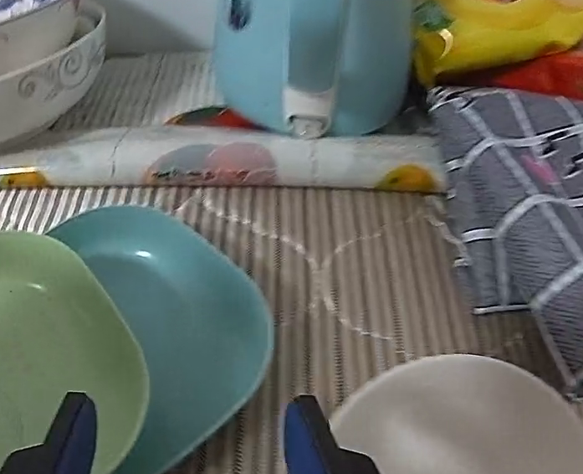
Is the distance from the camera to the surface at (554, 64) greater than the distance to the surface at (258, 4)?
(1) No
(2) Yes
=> 2
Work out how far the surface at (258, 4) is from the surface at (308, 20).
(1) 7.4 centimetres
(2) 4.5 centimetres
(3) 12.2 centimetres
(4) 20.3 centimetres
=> 1
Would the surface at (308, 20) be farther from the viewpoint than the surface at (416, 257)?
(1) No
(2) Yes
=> 1
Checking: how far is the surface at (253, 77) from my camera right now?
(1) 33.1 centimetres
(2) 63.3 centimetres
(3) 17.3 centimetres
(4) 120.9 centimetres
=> 1
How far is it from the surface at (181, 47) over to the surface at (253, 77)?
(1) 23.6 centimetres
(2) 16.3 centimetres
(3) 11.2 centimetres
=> 2
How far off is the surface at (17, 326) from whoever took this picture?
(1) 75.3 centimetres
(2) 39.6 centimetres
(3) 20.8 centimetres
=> 3
